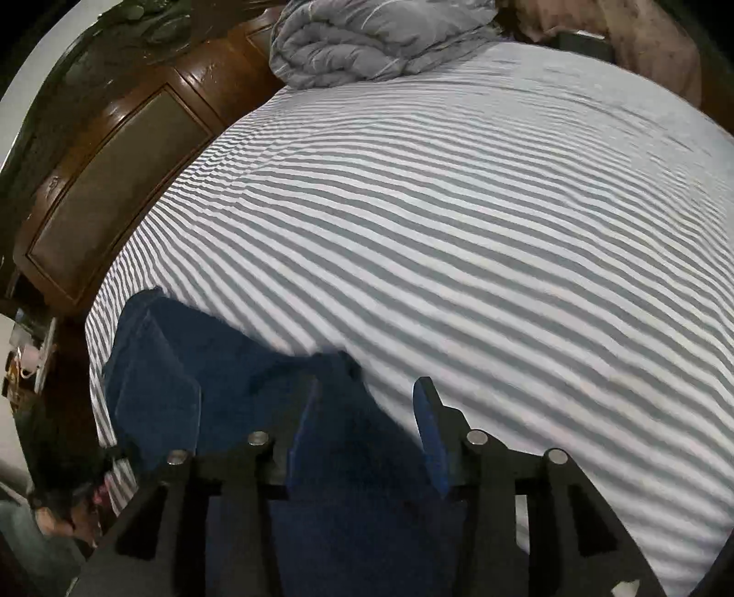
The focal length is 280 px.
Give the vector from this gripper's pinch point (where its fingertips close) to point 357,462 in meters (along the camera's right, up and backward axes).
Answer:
(-0.006, -0.060, -0.035)

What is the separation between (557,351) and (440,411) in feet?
0.420

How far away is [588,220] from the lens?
0.192m

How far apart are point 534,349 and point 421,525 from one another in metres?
0.135

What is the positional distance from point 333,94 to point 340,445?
0.710m

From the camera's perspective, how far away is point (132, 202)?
0.583 m

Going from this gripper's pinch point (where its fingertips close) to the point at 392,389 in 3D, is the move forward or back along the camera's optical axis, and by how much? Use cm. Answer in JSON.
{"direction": "forward", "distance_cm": 6.0}

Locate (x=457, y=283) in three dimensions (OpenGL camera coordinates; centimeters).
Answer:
(7.1, 2.1, -21.0)

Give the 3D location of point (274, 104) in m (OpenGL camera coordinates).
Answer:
(-0.278, 0.638, -0.674)

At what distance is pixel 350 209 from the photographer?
0.949 feet

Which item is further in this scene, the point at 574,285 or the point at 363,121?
the point at 363,121

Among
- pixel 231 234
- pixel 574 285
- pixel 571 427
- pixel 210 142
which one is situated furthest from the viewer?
pixel 210 142

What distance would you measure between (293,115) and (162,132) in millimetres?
457

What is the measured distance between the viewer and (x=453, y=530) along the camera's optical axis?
0.124m

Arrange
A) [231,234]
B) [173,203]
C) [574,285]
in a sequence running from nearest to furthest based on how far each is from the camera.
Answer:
[574,285], [231,234], [173,203]

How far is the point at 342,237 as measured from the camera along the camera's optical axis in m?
0.273

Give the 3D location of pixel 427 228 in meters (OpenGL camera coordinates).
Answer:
(0.057, 0.074, -0.244)

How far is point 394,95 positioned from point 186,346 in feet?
1.775

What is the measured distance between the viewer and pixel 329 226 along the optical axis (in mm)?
287

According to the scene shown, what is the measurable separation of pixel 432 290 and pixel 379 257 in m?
0.059

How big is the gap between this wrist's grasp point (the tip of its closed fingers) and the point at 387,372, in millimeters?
69

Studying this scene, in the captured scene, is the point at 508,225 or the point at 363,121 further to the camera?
the point at 363,121

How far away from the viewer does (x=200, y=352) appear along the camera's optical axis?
0.233m

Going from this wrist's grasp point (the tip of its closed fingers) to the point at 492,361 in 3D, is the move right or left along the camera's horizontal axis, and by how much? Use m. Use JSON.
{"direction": "right", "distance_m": 0.085}

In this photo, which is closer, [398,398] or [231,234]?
[398,398]

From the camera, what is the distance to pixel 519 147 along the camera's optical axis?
10.26 inches

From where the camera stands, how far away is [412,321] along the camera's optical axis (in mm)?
209
